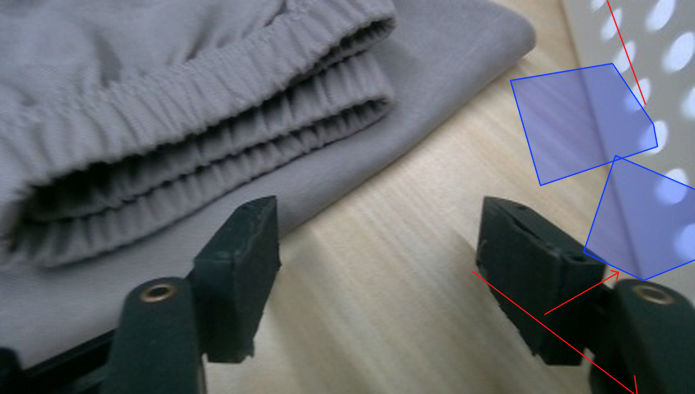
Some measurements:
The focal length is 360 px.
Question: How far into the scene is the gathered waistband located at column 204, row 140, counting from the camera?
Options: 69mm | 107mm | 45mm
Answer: 107mm

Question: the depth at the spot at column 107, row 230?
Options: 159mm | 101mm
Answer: 101mm

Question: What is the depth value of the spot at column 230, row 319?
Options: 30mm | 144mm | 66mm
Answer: 66mm

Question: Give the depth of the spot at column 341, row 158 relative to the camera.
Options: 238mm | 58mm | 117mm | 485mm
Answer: 117mm

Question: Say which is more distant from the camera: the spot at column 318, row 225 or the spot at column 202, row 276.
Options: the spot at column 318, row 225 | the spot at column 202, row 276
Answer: the spot at column 318, row 225

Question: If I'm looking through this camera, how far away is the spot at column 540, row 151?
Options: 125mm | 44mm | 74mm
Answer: 125mm

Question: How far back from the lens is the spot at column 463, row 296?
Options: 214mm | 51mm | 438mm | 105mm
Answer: 105mm

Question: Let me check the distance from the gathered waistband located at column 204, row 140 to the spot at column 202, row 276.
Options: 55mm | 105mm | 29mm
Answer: 55mm

